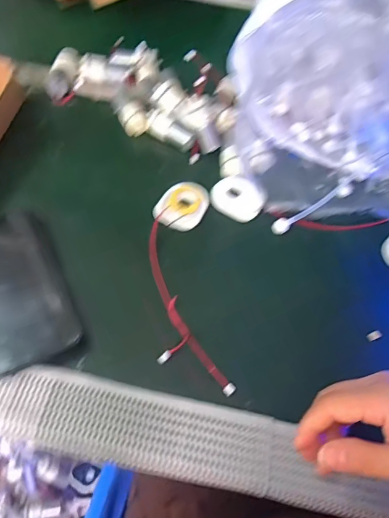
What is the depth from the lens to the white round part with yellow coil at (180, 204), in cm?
44.6
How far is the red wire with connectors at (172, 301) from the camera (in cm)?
38.9
